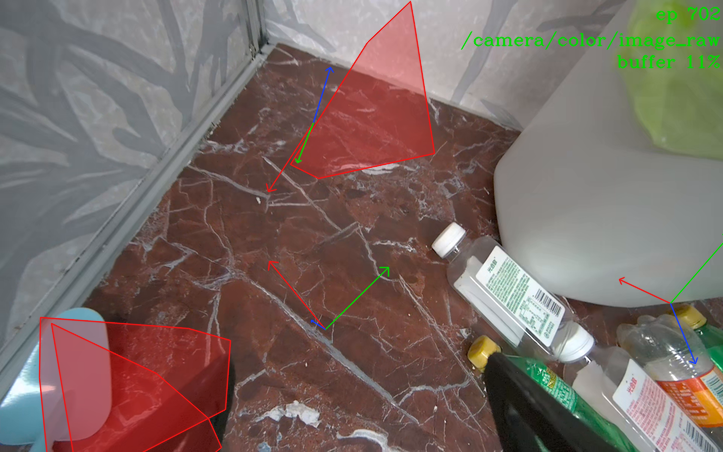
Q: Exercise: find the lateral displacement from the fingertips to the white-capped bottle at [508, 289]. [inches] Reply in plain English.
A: The TCP must translate sideways to align with the white-capped bottle at [508, 289], by 6.3 inches right.
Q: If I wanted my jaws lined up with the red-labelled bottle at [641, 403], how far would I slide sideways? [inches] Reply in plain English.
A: The horizontal offset in the image from the tool tip to the red-labelled bottle at [641, 403] is 10.4 inches right.
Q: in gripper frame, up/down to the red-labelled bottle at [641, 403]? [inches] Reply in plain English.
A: In the wrist view, the vertical jog that puts the tool tip in line with the red-labelled bottle at [641, 403] is 6.2 inches down.
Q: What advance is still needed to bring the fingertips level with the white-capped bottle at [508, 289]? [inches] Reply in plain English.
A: For the fingertips to be even with the white-capped bottle at [508, 289], the arm must advance 5.9 inches.
